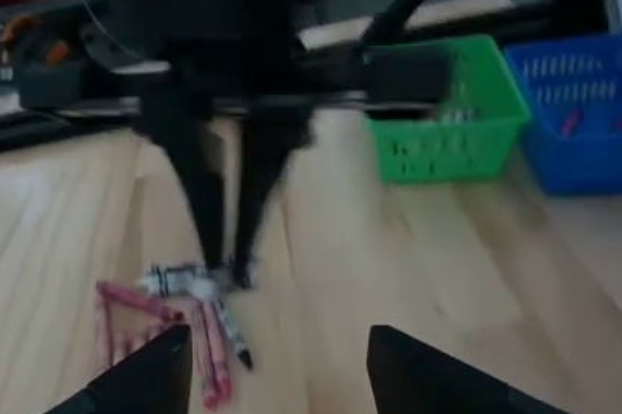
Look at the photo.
To get the green tray at (453, 145) over to the red-pink crayon at (113, 291), would it have to go right or left in the image?
Answer:
left
To get the red-pink crayon at (113, 291) to the green tray at (453, 145), which way does it have to go in the frame: down or up?
Answer:
up
Would a 20 inches forward shift leave the gripper's fingertips short of the green tray at (453, 145)?
Answer:
no
